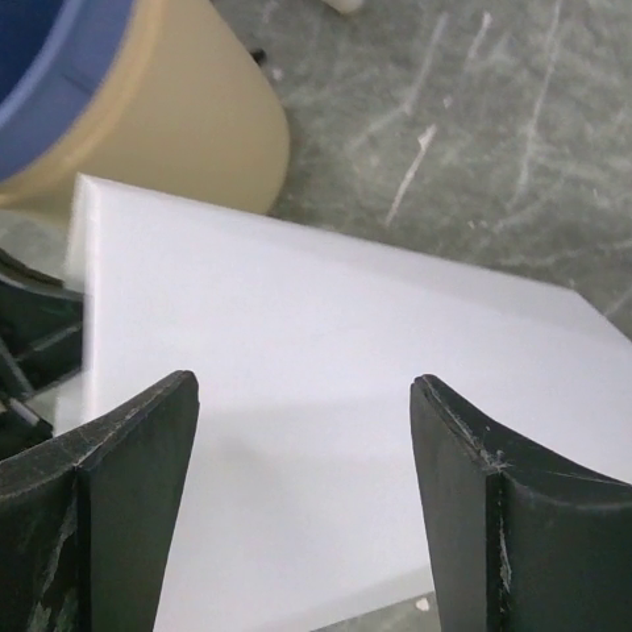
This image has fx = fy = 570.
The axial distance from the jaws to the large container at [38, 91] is 7.7 inches.
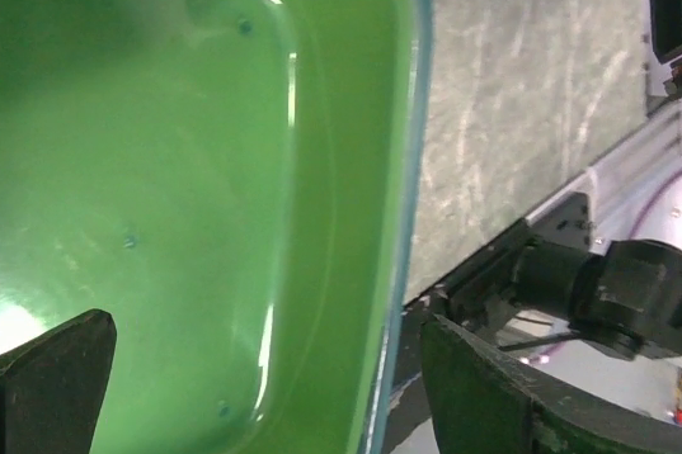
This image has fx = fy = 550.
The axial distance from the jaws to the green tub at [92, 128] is 5.8 inches.
